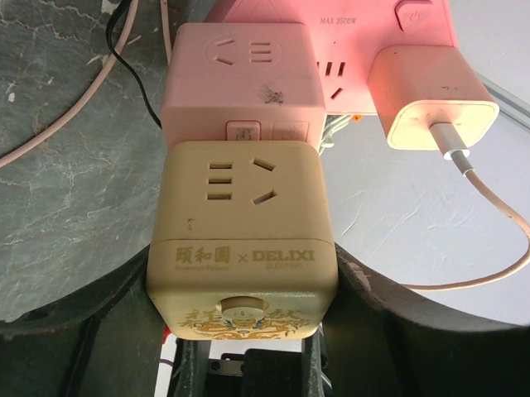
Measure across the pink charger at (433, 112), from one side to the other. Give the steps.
Actual span ~ 4.6 cm
Opposite edges: (433, 45), (433, 150)
Span in the image = 150 - 45 = 105 px
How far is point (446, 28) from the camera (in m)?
0.159
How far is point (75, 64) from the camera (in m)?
0.147
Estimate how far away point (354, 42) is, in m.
0.162
